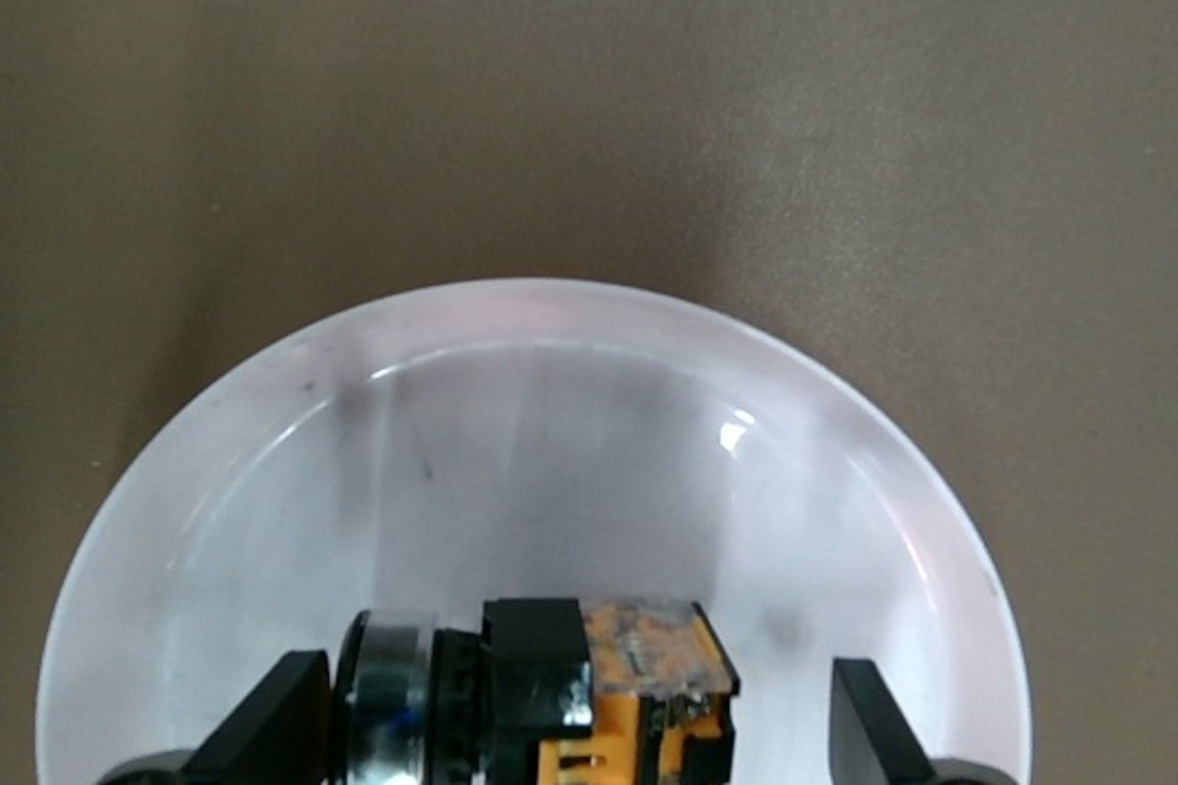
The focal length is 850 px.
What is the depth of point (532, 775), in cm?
14.3
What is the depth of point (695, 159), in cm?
16.2
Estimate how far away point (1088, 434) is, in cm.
17.2
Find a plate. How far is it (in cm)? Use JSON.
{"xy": [451, 447], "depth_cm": 16.5}
